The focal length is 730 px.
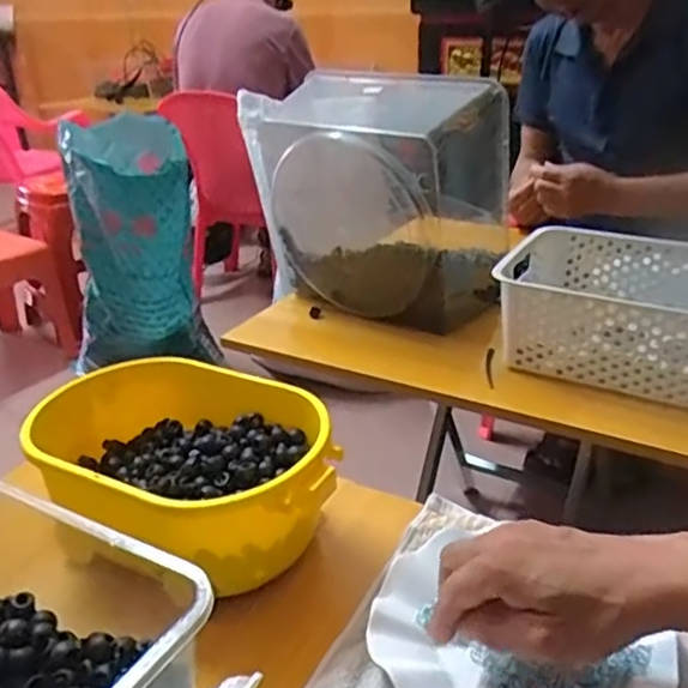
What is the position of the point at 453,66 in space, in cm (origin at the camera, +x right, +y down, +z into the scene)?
(27.3, -69.2, 180.8)

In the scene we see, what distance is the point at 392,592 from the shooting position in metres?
0.502

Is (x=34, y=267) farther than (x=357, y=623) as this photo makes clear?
Yes

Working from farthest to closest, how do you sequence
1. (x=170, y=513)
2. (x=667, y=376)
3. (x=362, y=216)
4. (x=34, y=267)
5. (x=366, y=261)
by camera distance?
(x=34, y=267), (x=362, y=216), (x=366, y=261), (x=667, y=376), (x=170, y=513)

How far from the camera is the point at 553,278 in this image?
95.4cm

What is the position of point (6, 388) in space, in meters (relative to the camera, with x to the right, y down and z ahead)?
(-1.067, 0.142, 2.294)

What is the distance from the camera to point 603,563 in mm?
387

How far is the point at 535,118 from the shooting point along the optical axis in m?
1.550

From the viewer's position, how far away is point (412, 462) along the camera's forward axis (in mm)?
1638

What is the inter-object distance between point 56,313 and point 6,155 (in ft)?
2.963

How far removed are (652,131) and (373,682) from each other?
1.292 m

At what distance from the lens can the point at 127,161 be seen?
163.5 centimetres

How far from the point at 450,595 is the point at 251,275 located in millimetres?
2242

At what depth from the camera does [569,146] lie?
1552 millimetres

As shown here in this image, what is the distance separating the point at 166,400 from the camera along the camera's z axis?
2.125 feet

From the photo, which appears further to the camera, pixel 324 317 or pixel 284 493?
pixel 324 317

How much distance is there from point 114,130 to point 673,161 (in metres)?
1.186

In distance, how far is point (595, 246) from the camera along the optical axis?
2.991 ft

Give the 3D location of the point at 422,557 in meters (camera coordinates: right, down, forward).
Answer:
(0.057, 0.156, 0.529)

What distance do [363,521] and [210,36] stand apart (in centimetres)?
175.2

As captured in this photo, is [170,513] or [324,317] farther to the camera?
[324,317]

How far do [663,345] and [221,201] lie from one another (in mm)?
1700

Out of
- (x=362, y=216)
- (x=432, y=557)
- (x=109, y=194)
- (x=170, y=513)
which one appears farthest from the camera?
(x=109, y=194)
